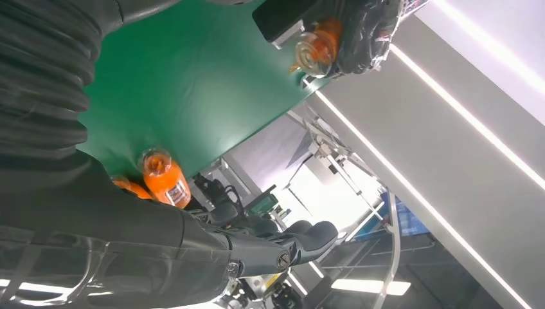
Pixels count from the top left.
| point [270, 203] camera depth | 196.6cm |
